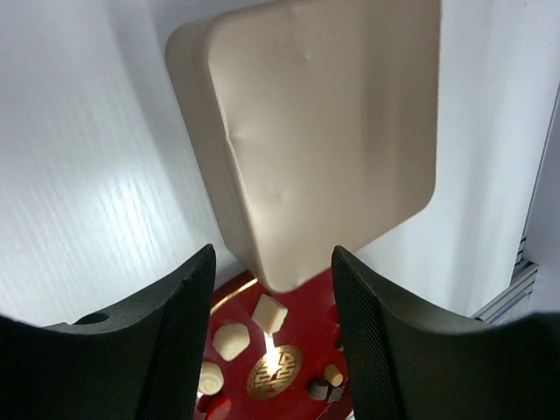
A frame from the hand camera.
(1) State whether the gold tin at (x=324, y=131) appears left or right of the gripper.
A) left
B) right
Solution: B
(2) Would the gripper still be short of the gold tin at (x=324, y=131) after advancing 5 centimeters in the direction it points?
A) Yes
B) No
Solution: A
